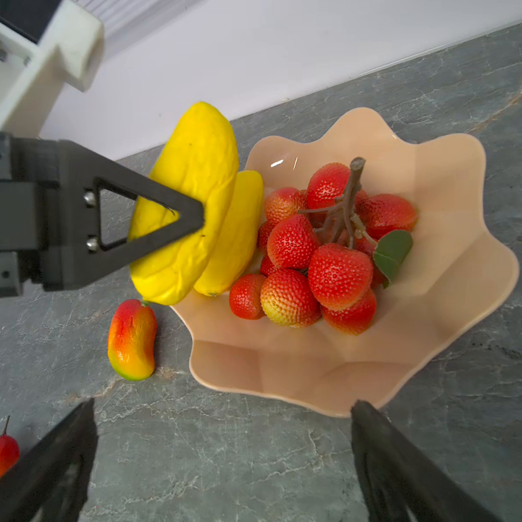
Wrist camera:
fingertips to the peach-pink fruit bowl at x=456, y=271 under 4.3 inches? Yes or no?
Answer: no
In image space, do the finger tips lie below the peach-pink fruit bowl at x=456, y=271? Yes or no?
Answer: yes
